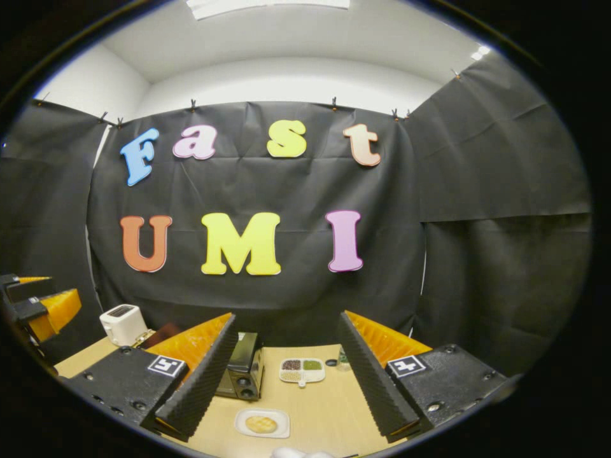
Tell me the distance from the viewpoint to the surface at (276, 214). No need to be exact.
35in.
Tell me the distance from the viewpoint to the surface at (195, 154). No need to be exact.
33in.
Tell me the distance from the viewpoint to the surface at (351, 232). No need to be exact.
36in.
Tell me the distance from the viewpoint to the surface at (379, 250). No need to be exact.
37in.
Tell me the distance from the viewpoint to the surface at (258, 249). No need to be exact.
34in.
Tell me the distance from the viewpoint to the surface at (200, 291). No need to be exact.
31in.
